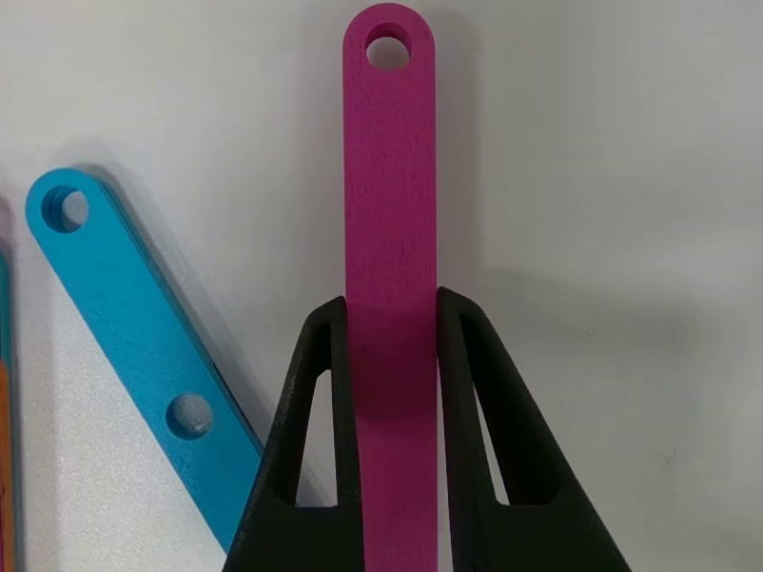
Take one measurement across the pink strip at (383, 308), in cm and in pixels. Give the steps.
Real span ~ 1.7 cm
Endpoints: (346, 309), (435, 308)
Span in pixels = sqrt((435 - 346)**2 + (309 - 308)**2) = 89 px
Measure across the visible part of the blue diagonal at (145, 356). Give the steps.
Real span ~ 1.9 cm
Endpoints: (116, 374), (194, 327)
Span in pixels = sqrt((194 - 116)**2 + (374 - 327)**2) = 91 px
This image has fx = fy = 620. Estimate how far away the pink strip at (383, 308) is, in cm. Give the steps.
Distance = focal length * real span / span in pixels = 620 * 1.7 / 89 = 11.8 cm
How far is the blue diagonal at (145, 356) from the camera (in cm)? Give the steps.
Distance = focal length * real span / span in pixels = 620 * 1.9 / 91 = 12.9 cm
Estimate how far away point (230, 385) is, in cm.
13.6
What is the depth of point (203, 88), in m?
0.13
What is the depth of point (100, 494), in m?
0.14
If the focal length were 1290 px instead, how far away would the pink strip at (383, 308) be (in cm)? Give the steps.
Distance = focal length * real span / span in pixels = 1290 * 1.7 / 89 = 24.6 cm
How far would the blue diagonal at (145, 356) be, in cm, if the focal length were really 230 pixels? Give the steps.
Distance = focal length * real span / span in pixels = 230 * 1.9 / 91 = 4.8 cm
